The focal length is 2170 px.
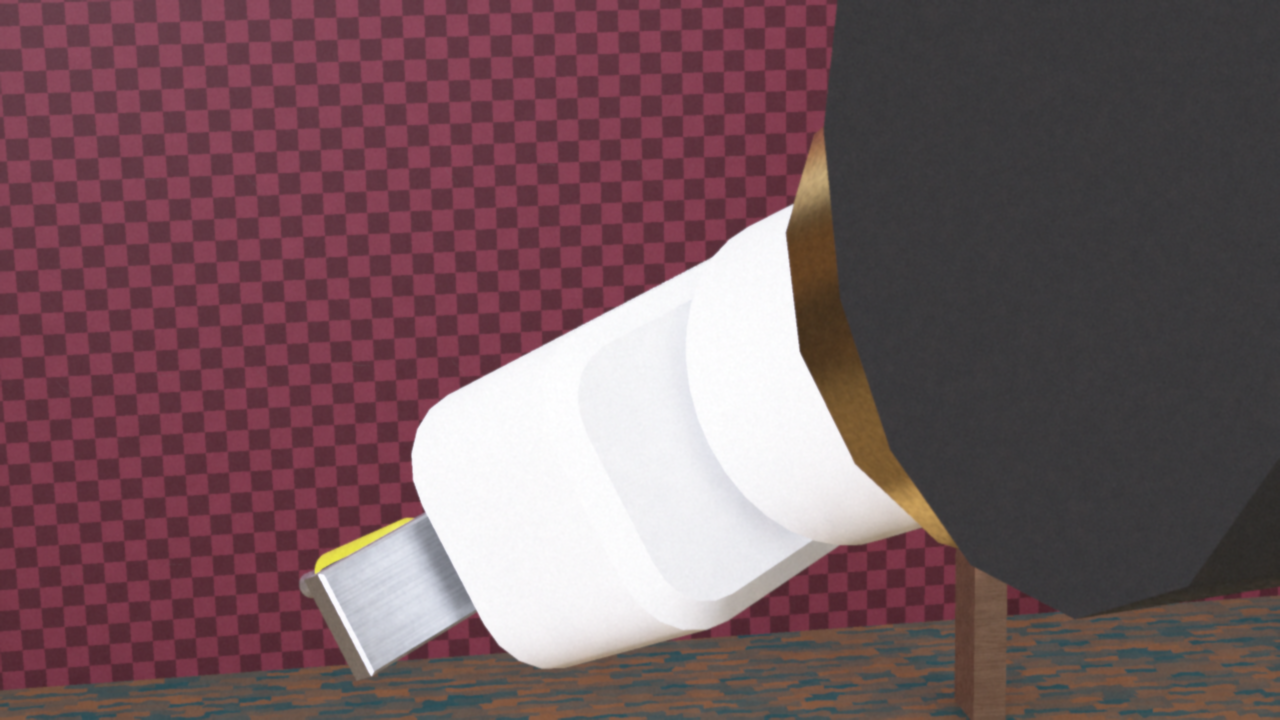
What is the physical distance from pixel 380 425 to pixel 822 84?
98.4cm

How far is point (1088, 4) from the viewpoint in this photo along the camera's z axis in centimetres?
21.4

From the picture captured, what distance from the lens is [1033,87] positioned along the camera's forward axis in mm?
225

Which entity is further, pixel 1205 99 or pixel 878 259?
pixel 878 259

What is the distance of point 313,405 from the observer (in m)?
3.785

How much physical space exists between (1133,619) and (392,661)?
386.0 cm

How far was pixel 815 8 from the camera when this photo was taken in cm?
380.2

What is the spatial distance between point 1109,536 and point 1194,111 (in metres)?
0.045

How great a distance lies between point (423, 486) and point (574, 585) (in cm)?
3.4

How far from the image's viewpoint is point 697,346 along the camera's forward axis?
31.5 centimetres

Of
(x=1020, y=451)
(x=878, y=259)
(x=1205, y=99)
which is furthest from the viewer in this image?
(x=878, y=259)

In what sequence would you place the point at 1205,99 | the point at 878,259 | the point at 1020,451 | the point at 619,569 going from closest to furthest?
the point at 1205,99
the point at 1020,451
the point at 878,259
the point at 619,569

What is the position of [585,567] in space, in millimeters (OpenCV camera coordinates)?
(-8, 30, 314)

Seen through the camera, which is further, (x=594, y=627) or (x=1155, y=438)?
(x=594, y=627)

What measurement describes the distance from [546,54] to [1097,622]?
1.463 m

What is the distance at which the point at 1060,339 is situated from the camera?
224mm

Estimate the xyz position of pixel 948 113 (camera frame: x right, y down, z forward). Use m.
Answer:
(0.034, -0.027, 0.241)

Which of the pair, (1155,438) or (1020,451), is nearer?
(1155,438)

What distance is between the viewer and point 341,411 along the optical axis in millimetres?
3796

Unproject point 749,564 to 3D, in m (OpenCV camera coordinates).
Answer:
(0.016, 0.030, 0.318)

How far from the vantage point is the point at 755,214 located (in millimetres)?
3854

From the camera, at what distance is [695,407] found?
31.6cm
